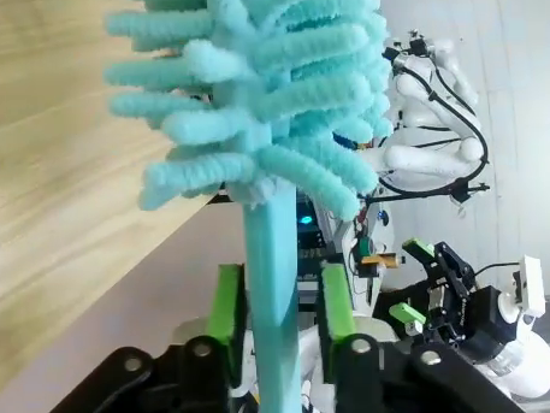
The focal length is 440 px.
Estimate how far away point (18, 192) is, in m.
0.146
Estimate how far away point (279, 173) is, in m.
0.106
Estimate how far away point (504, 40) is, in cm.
276.0
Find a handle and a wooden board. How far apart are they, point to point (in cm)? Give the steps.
Handle: at (276, 293), depth ≈ 12.2 cm
Wooden board: at (0, 184), depth ≈ 13.9 cm
Gap across the image ≈ 10.6 cm
Depth gap = 13.9 - 12.2 = 1.7 cm
Total distance = √(gap across the image² + depth gap²) = √(10.6² + 1.7²) = 10.7 cm
